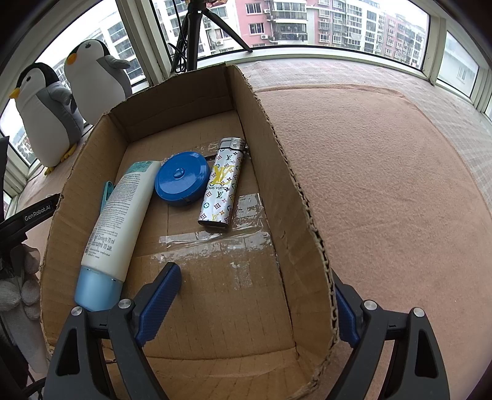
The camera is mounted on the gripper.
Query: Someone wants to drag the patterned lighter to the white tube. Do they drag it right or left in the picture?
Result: left
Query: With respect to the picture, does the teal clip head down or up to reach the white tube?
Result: down
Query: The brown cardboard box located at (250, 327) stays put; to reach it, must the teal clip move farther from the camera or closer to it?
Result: closer
